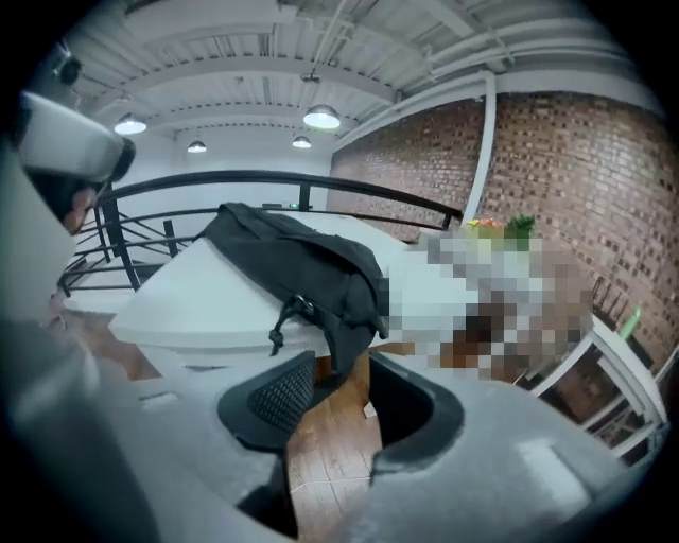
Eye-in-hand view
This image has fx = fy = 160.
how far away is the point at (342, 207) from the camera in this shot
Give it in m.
Approximately 4.54m.
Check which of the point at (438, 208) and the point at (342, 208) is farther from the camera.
The point at (342, 208).
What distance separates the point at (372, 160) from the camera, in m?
Approximately 2.87m.
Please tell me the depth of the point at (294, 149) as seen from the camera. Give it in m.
Approximately 4.42m.
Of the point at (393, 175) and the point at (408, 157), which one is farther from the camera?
The point at (393, 175).
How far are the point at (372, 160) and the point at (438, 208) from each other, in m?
Approximately 2.33m.
